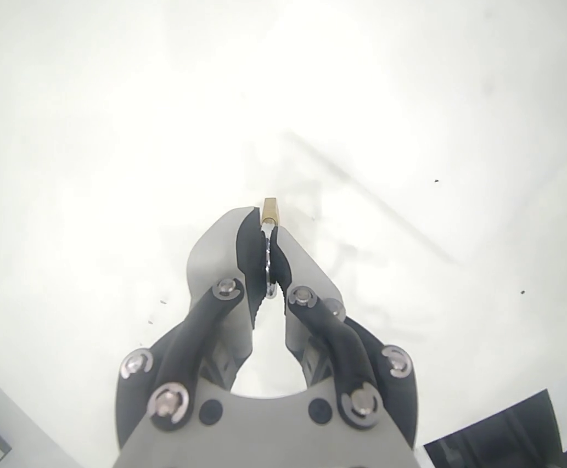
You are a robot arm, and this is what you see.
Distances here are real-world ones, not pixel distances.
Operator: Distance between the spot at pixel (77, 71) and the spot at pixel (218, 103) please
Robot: ~10.0 cm
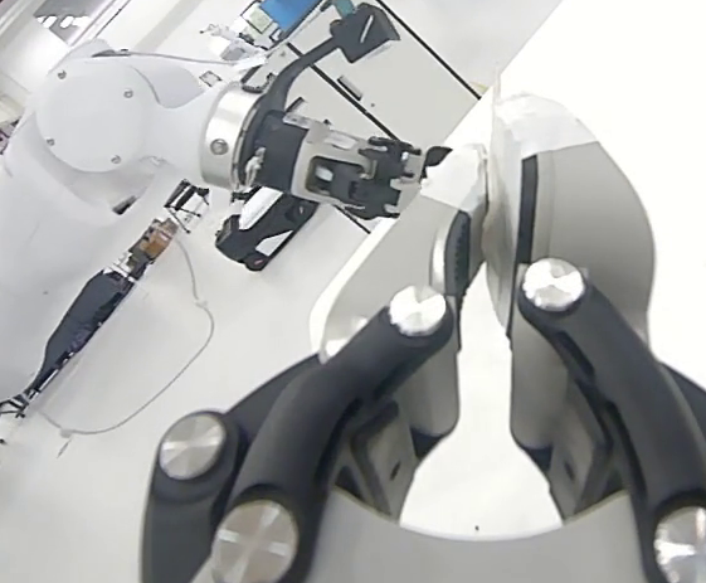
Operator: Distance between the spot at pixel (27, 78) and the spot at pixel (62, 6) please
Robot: ~79.5 cm
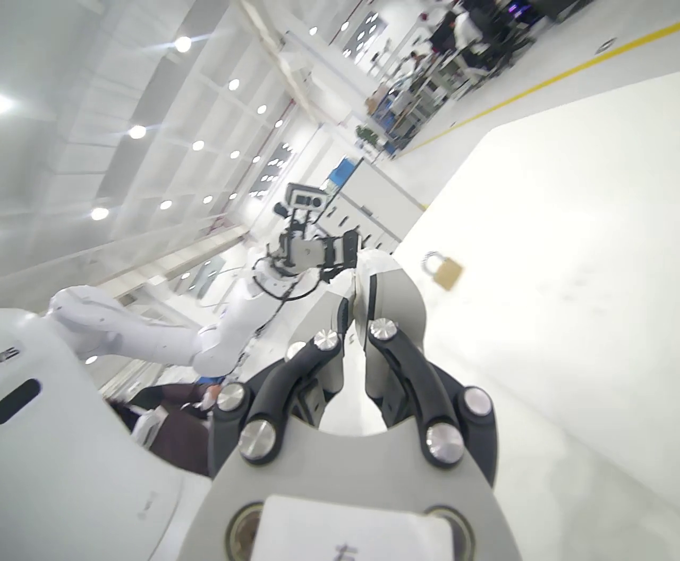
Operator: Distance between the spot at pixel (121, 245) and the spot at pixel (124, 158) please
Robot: ~159.1 cm
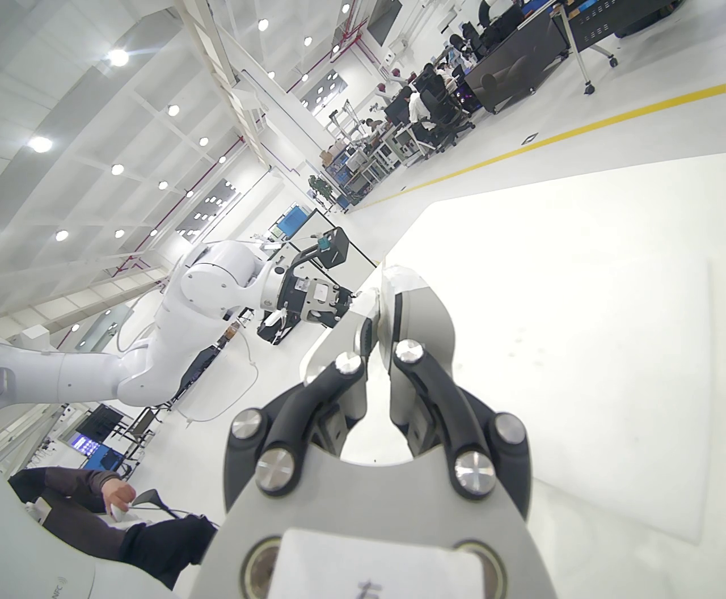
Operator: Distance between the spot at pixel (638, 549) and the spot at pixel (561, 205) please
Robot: ~37.3 cm
